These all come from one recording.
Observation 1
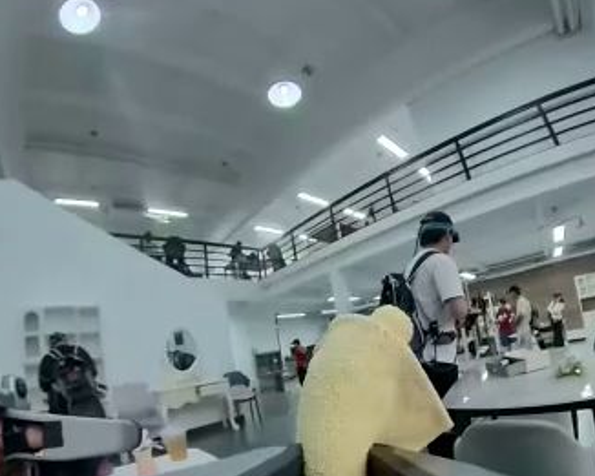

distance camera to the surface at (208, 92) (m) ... 4.7
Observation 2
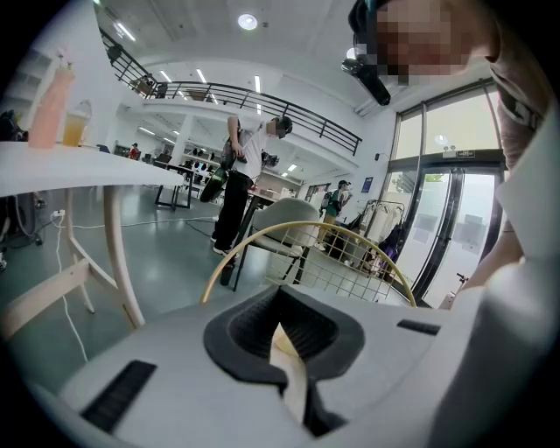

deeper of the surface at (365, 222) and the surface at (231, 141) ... surface at (365, 222)
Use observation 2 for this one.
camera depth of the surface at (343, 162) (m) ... 3.5
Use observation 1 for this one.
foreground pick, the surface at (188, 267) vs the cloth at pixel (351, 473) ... cloth at pixel (351, 473)
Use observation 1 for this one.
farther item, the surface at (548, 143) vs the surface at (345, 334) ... surface at (548, 143)
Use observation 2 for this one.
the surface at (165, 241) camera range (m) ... 1.1
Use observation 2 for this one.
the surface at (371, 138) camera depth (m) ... 3.1
